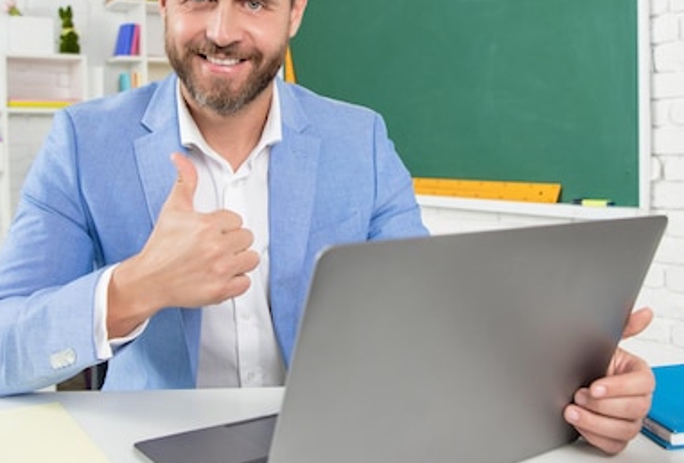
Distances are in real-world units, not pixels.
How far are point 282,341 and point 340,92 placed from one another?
2.36 metres

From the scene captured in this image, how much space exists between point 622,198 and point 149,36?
3244 mm

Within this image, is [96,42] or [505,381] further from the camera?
[96,42]

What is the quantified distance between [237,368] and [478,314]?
2.80 feet

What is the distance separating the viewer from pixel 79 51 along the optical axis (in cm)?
484

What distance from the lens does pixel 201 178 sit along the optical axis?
1.53 meters

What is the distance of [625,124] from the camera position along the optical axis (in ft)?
7.57

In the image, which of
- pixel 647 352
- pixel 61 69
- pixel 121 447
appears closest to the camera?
pixel 121 447

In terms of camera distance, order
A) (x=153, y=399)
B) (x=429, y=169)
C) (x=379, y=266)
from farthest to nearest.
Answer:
(x=429, y=169), (x=153, y=399), (x=379, y=266)

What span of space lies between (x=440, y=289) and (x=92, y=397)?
0.64 metres

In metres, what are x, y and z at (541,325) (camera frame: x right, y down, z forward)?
(0.18, 0.09, 0.74)

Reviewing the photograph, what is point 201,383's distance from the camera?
4.72ft

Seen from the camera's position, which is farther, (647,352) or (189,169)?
(647,352)

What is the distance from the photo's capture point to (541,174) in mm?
2620

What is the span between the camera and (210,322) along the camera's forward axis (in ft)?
4.71

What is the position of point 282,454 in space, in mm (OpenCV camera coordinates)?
(-44, 168, 621)

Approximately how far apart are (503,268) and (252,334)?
0.85m

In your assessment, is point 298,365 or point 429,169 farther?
point 429,169

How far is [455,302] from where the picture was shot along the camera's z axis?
2.14ft

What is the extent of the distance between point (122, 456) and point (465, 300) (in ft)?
1.45

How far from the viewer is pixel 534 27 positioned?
8.58 ft

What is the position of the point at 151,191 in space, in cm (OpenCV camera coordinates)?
(-32, -7, 141)

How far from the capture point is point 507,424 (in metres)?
0.79
